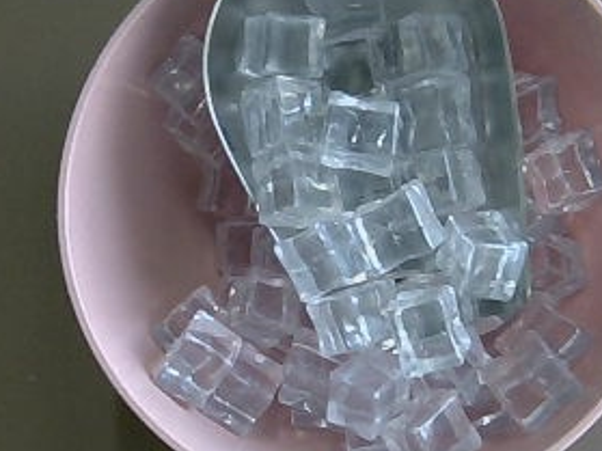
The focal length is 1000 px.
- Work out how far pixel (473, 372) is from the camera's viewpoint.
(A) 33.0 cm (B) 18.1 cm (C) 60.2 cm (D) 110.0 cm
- A
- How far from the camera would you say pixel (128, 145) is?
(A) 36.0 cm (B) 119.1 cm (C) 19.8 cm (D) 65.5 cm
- A
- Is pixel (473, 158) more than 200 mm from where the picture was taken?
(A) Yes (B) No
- A
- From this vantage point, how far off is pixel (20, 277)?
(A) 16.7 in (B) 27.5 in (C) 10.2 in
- A
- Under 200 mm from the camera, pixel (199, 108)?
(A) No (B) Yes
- A
